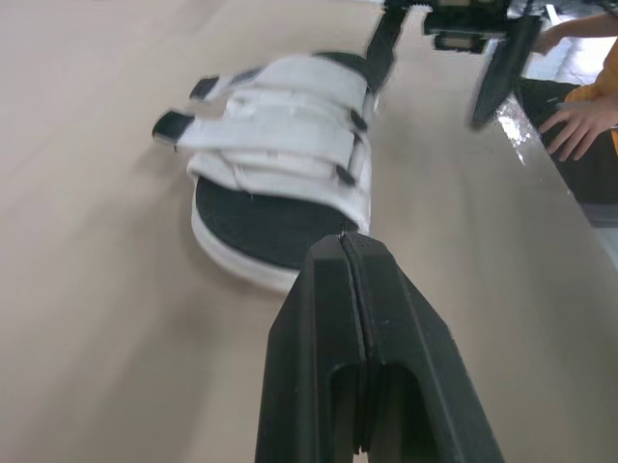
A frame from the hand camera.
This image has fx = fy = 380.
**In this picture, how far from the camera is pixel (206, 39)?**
I'd say 39.1 centimetres.

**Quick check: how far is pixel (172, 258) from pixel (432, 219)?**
Close to 16.5 centimetres.

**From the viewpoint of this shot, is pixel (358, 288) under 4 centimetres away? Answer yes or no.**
No.

